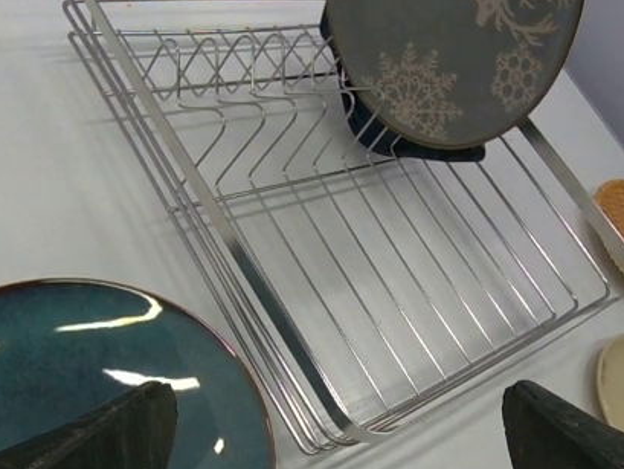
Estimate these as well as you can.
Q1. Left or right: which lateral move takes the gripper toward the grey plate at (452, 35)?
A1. right

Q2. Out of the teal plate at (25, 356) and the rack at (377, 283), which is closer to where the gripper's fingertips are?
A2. the teal plate

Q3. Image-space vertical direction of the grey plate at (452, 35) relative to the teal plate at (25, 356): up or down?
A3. up

